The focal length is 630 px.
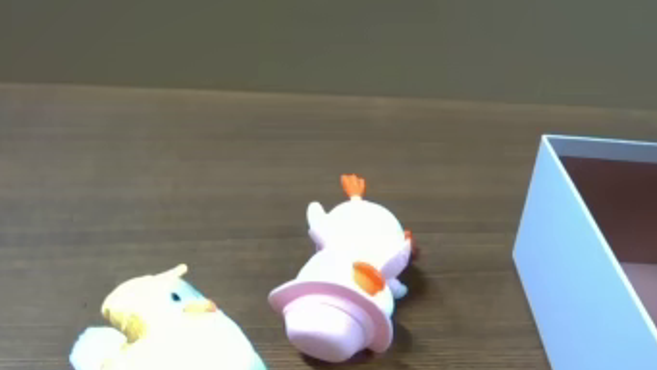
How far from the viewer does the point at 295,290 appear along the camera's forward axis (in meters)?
0.31

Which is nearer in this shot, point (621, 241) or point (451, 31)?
point (621, 241)

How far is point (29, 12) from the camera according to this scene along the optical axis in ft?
1.91

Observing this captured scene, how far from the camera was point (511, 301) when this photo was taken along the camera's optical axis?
373mm

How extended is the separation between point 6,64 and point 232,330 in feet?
1.52

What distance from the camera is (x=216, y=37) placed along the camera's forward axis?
59.7 cm

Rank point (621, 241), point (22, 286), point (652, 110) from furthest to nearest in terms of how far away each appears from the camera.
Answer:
point (652, 110) → point (621, 241) → point (22, 286)

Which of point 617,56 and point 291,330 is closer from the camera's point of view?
point 291,330

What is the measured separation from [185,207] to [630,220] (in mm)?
299

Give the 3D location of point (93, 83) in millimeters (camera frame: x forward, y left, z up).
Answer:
(616, 222, 96)

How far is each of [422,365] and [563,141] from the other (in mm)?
154

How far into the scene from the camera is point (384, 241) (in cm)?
34.8

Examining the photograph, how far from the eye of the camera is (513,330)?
1.153 ft

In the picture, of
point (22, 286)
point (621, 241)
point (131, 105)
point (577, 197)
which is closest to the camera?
point (577, 197)

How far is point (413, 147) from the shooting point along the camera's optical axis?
21.31 inches

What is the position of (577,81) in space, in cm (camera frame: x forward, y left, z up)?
(63.1, -26.0, 10.7)

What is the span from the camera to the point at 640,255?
0.40 meters

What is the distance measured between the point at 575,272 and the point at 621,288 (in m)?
0.05

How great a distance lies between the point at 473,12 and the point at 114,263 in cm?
39.6

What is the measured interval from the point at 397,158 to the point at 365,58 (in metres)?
0.14

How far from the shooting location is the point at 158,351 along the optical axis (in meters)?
0.24

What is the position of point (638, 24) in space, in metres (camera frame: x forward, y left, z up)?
(0.599, -0.311, 0.161)
